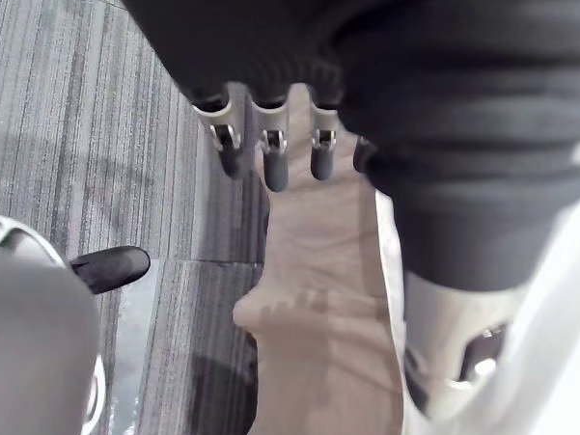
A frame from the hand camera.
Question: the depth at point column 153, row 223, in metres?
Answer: 0.639 metres

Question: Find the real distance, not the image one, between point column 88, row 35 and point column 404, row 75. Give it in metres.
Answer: 0.796 metres

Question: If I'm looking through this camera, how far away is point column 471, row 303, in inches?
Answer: 2.5 inches

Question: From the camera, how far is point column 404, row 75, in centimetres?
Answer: 5.3 centimetres

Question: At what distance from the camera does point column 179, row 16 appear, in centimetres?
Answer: 7.0 centimetres

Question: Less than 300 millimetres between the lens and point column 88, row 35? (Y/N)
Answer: N

